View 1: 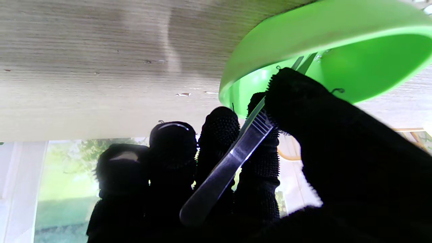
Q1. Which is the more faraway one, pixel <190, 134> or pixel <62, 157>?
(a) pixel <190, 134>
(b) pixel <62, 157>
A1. (b)

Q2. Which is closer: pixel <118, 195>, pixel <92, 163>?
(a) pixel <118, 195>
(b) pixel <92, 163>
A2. (a)

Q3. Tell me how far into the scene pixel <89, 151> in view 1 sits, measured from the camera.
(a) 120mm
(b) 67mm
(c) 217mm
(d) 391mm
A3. (d)

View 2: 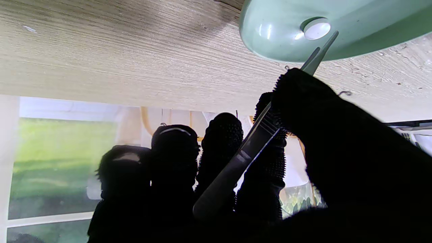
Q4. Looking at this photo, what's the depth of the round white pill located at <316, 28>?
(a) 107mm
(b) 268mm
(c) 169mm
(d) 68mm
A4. (a)

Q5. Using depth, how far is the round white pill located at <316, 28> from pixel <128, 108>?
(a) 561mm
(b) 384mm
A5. (b)

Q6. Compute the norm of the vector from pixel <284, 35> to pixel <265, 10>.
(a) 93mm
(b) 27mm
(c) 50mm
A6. (b)

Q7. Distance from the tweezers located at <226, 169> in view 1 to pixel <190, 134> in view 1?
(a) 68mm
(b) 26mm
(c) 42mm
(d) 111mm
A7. (b)

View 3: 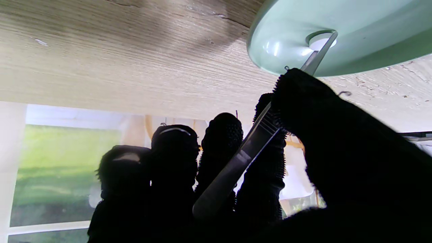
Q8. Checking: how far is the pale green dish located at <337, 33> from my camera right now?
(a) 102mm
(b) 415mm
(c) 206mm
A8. (a)

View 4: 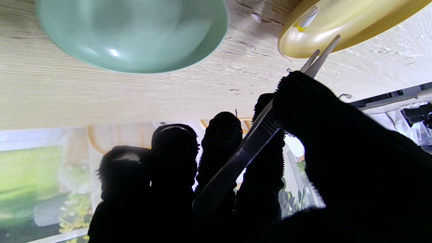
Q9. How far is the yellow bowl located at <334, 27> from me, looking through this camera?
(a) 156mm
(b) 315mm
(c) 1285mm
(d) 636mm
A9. (a)

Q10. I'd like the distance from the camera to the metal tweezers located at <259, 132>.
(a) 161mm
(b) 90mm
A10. (b)

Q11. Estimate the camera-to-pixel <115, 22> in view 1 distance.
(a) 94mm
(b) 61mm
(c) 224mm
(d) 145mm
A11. (a)

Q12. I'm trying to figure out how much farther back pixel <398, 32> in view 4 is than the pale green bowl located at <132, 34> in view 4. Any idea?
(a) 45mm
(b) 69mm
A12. (b)

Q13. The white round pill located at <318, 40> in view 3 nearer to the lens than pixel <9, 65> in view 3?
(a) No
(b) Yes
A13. (b)

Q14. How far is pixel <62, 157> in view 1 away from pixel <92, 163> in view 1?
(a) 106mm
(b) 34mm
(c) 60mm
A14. (c)

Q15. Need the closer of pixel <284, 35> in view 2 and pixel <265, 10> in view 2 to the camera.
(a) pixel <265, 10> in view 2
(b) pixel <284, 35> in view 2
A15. (a)

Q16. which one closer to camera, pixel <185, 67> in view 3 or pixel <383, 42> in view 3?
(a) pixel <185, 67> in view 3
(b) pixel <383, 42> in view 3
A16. (b)

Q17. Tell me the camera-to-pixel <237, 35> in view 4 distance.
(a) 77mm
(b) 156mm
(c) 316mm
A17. (b)

